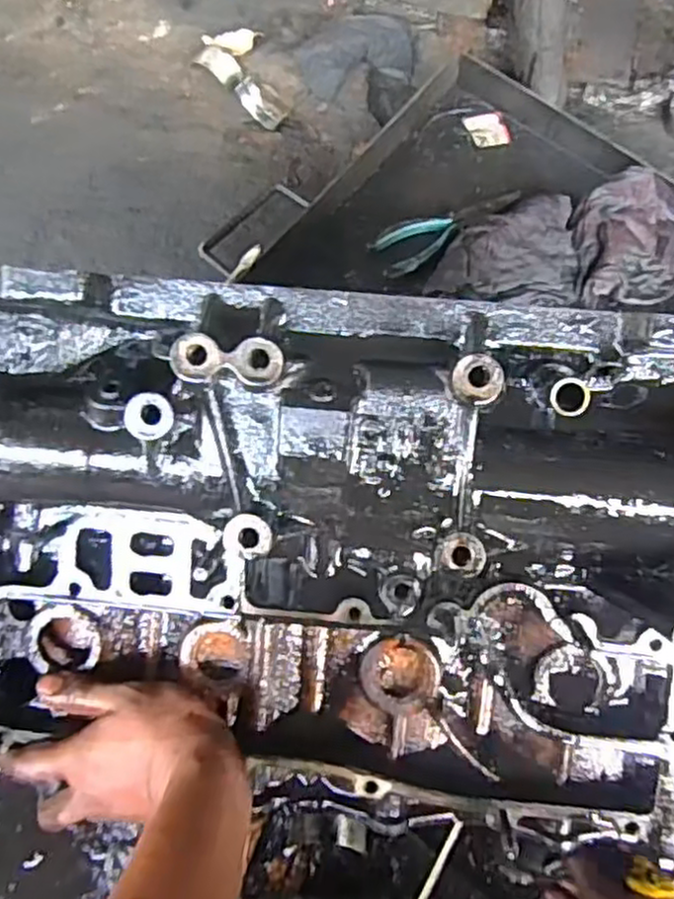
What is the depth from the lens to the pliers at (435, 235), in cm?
81.1
